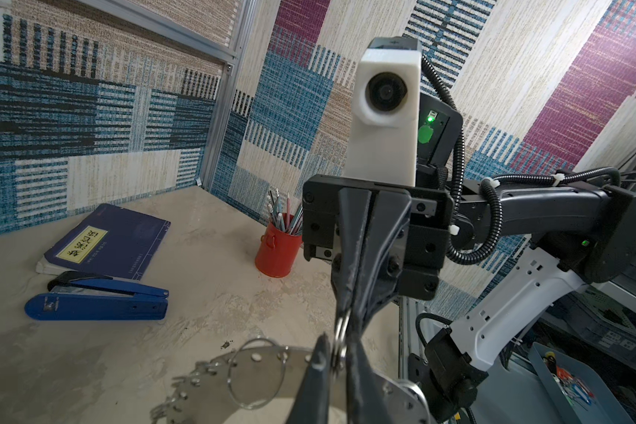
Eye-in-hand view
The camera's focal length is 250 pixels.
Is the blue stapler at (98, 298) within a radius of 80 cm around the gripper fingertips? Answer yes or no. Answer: yes
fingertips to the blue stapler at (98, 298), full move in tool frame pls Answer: 33.3 cm to the left, 18.6 cm down, 20.1 cm forward
